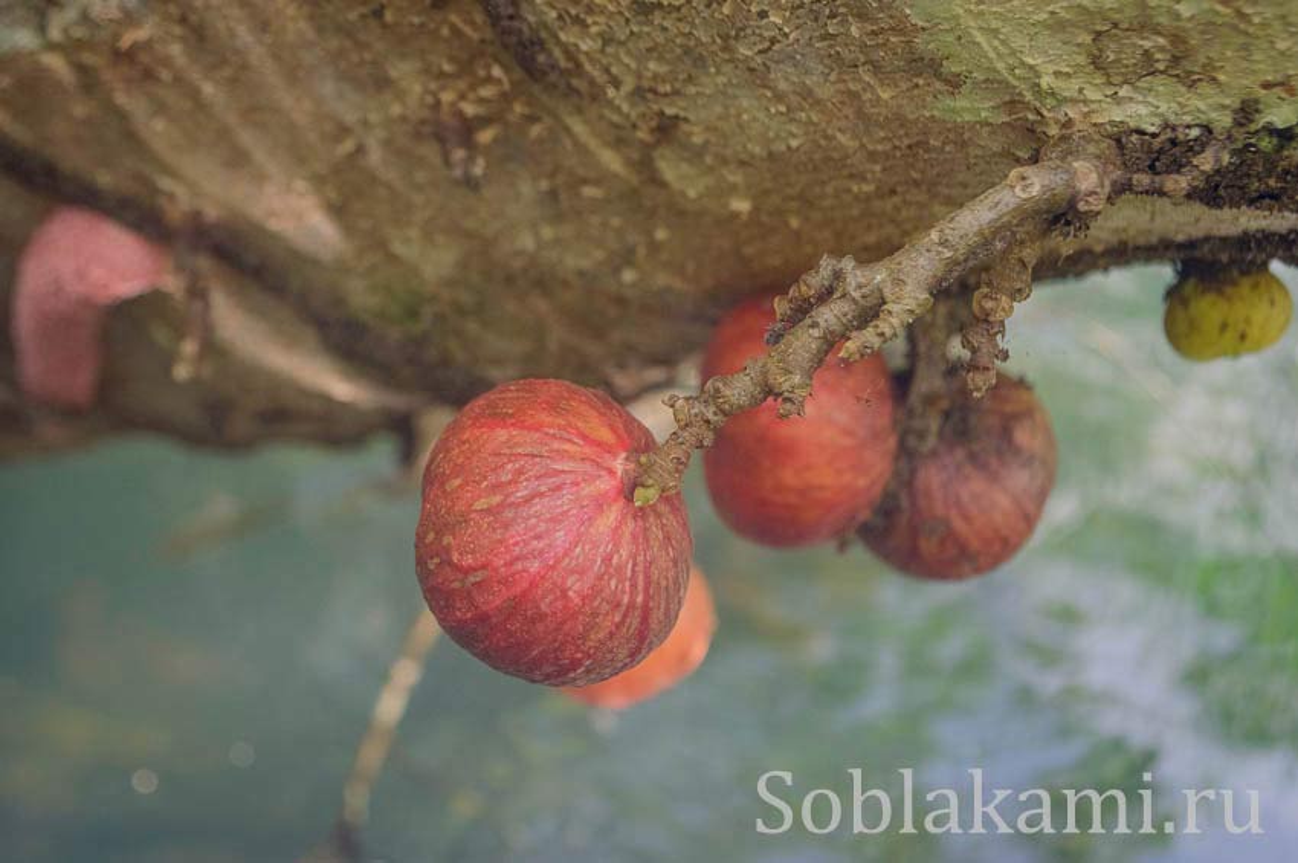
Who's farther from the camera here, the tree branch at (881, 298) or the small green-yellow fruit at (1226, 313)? the small green-yellow fruit
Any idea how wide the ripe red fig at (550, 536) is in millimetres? roughly 38 mm
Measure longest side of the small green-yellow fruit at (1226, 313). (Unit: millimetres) roughly 20 mm
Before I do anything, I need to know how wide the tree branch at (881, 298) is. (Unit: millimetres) roughly 12 mm
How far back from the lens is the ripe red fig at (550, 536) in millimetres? roughly 253 mm
